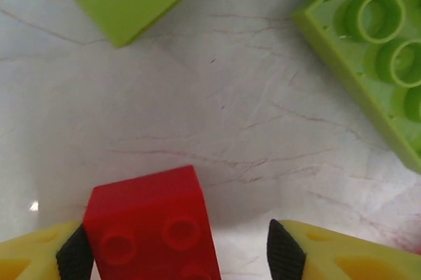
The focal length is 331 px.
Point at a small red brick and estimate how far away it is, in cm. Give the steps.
Position in the image: (157, 242)
Edges: (97, 265), (211, 238)
Span in the image = sqrt((211 - 97)**2 + (265 - 238)**2) = 117 px
True span ~ 3.0 cm
Depth = focal length * true span / span in the image = 331 * 3.0 / 117 = 8.5 cm
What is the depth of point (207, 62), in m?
0.095
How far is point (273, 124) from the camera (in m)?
0.101
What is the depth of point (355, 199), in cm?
11.0
